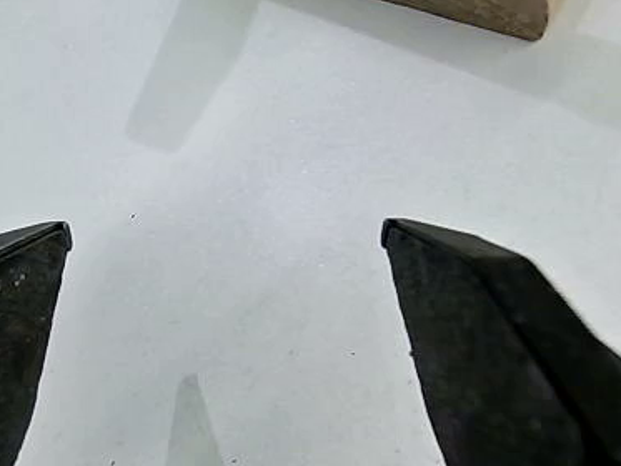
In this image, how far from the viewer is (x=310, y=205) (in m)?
0.135

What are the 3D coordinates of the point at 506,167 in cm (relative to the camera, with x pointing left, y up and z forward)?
(-4.7, 1.6, 13.1)

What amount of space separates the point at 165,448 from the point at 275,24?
125 millimetres

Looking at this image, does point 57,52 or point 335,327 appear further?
point 57,52

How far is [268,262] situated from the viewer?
0.434ft

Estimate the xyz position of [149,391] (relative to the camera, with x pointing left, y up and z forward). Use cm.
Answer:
(4.1, -4.0, 12.6)

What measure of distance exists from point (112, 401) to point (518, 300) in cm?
10.2

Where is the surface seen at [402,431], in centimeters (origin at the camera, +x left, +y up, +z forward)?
(-1.9, -4.3, 11.6)

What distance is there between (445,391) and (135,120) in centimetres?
11.9

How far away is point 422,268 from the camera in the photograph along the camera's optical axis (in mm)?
89

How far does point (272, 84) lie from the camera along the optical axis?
0.149 m

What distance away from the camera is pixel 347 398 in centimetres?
12.0

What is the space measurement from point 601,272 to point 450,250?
6.0 centimetres

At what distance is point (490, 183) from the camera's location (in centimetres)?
13.1

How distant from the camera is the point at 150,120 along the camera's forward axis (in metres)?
0.152

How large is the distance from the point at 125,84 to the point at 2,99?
49mm

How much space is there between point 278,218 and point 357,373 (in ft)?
0.141

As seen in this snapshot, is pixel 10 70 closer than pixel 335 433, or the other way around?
pixel 335 433

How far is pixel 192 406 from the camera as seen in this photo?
124 mm

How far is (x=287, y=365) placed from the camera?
0.407 ft
